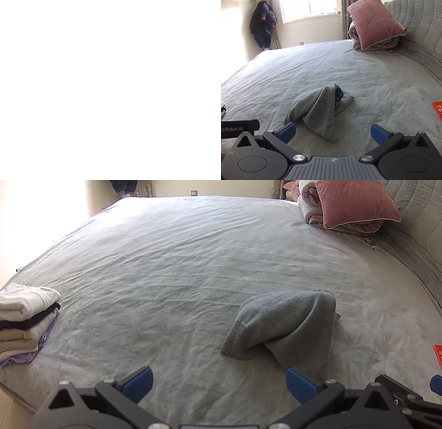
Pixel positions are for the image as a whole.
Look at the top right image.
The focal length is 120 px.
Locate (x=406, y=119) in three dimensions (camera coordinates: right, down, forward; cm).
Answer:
(23.7, 9.0, 30.5)

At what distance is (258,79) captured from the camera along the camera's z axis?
0.707m

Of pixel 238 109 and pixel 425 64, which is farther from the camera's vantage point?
pixel 425 64

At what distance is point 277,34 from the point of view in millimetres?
2359

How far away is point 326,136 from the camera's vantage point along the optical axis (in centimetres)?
27.7

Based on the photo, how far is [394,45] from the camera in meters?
0.910

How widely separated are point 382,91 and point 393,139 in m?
0.415

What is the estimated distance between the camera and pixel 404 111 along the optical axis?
336mm

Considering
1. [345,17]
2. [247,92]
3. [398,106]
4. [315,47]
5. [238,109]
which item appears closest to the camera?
[398,106]

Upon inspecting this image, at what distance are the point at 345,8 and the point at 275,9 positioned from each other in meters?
1.618

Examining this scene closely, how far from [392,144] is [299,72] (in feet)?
2.281

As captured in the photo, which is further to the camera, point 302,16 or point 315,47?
point 302,16

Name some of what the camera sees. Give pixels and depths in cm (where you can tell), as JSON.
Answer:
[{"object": "bright window", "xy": [309, 4]}, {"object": "padded grey headboard", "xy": [430, 33]}, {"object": "dark jacket", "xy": [263, 25], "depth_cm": 185.9}]

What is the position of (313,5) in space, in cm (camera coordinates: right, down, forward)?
(-41.2, -193.7, 214.4)

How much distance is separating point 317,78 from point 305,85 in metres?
0.089

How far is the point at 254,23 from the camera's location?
1.759m

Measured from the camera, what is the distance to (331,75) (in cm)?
61.1

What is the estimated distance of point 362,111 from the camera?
36.0cm
